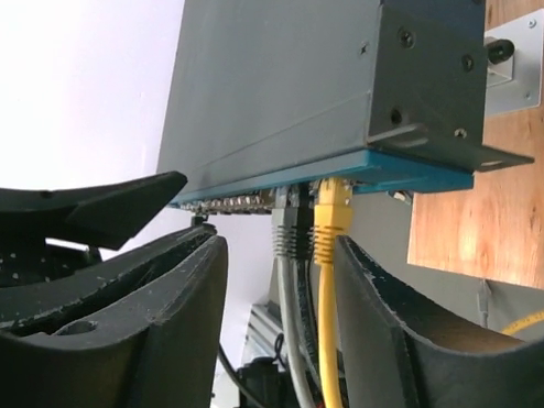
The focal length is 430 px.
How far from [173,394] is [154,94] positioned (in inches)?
33.54

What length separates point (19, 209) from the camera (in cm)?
24.9

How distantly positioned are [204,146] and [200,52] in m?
0.119

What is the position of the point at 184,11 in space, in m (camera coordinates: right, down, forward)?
(-0.108, -0.237, 0.524)

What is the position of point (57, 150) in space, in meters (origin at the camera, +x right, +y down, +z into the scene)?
(-0.397, -0.101, 0.809)

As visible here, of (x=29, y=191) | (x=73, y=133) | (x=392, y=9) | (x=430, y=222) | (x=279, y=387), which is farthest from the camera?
(x=73, y=133)

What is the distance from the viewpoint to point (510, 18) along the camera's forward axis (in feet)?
1.442

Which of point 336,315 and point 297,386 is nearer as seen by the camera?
point 336,315

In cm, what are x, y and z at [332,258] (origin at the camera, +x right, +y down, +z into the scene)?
(2.1, 1.9, 15.4)

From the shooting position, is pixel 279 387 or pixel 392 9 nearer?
pixel 392 9

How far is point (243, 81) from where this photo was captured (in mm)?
236

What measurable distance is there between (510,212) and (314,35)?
0.347 metres

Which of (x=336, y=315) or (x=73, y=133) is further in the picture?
(x=73, y=133)

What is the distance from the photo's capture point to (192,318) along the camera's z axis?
9.3cm

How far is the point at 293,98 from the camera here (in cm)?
16.7

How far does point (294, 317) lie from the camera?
18.5cm

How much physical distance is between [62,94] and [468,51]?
82.2 centimetres

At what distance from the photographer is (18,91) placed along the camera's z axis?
773mm

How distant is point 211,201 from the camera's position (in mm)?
288

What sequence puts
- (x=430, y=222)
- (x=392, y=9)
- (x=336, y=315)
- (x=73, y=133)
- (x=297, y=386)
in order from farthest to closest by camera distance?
(x=73, y=133) → (x=430, y=222) → (x=297, y=386) → (x=336, y=315) → (x=392, y=9)

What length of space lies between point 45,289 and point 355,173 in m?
0.172

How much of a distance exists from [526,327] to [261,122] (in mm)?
347

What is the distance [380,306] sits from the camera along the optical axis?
0.282 feet
